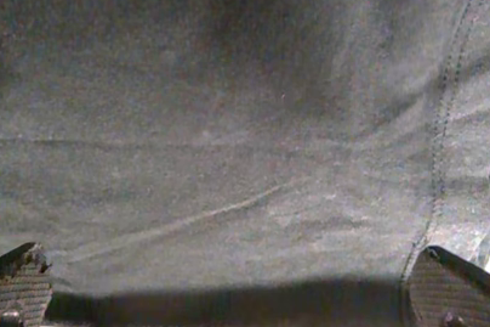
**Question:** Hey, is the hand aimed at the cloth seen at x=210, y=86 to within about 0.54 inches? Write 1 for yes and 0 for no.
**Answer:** 0

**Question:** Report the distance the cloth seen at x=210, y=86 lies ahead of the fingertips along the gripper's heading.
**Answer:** about 0.043 metres

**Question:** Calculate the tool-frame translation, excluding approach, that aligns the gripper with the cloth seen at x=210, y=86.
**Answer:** left by 0.006 metres / up by 0.030 metres

